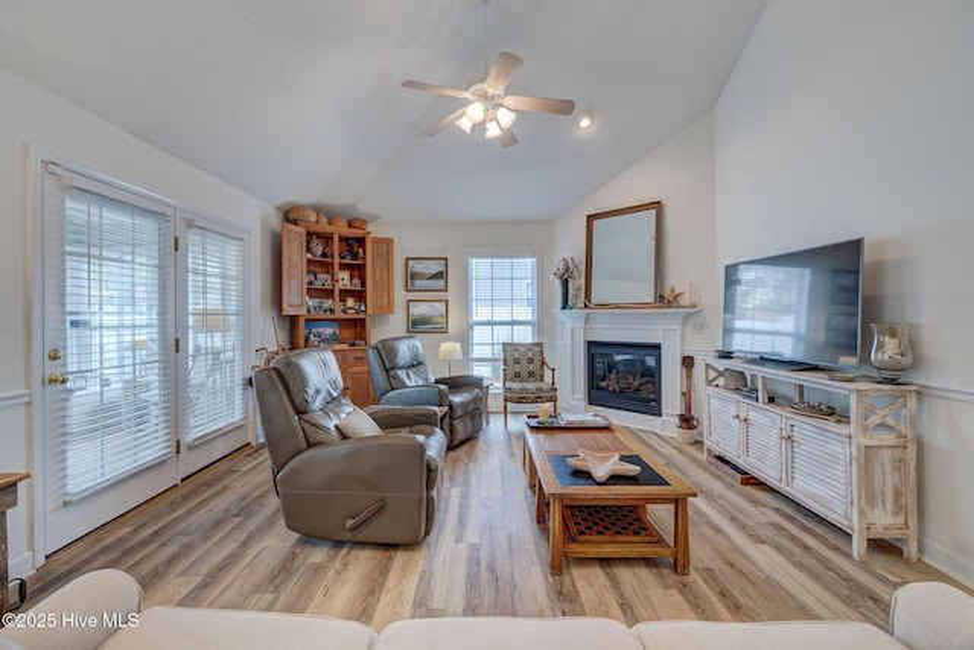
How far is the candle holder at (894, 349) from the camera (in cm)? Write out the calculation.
Endpoints: (891, 323), (891, 382)
Real span ≈ 31.7 cm
Span in the image = 382 - 323 = 59 px
Focal length ≈ 400 px
Depth = focal length × real span / span in the image = 400 × 31.7 / 59 = 214.9 cm
